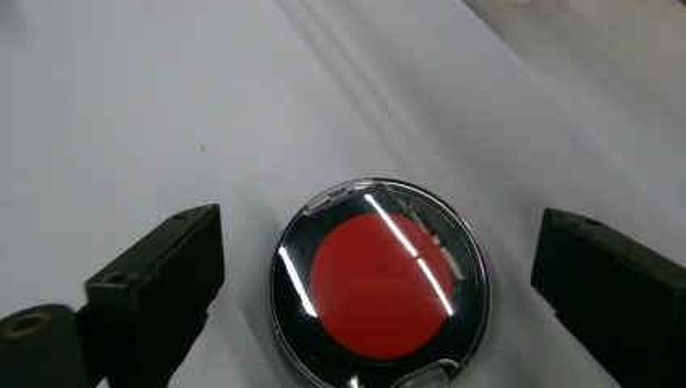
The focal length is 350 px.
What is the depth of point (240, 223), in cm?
11.5
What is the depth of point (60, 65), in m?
0.140
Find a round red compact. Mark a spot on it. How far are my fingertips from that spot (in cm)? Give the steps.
Where the fingertips would meet: pixel (369, 220), depth ≈ 11.2 cm
Round red compact: pixel (379, 286), depth ≈ 9.8 cm
Forward = object depth - fingertip depth = 9.8 - 11.2 = -1.4 cm
Right of the fingertips ≈ 0.2 cm
Down from the fingertips ≈ 1.8 cm
Distance = √(forward² + right² + down²) = √((-1.4)² + 0.2² + 1.8²) = 2.3 cm
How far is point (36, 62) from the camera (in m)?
0.141
